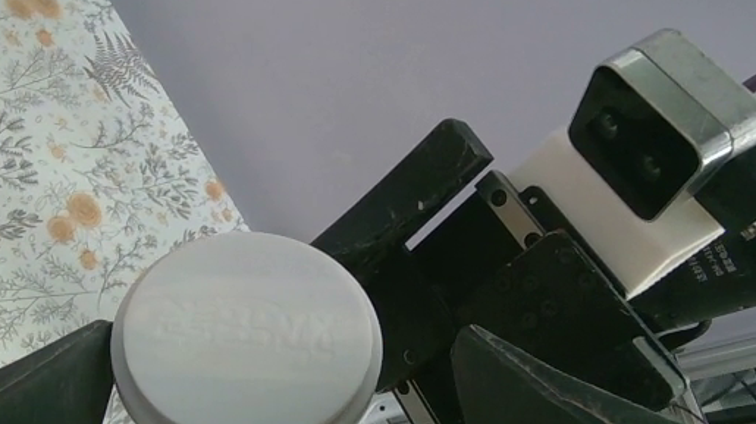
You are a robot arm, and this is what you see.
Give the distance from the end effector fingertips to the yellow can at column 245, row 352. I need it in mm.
17 millimeters
